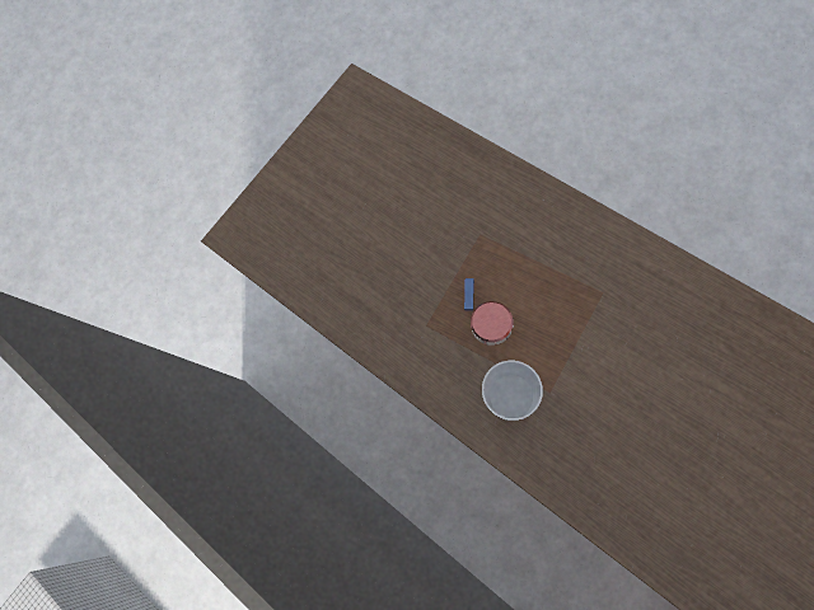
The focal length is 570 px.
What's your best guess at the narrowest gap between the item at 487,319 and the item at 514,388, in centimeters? 6
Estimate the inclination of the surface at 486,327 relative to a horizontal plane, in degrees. 0
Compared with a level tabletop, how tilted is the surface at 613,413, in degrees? 0
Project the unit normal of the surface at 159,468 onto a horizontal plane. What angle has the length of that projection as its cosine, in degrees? 0
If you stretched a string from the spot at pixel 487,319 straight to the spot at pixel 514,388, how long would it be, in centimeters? 14
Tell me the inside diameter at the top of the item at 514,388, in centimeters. 10
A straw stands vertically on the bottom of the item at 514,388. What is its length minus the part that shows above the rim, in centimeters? 9
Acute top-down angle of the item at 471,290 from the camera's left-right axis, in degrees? 87
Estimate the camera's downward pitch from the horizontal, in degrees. 71
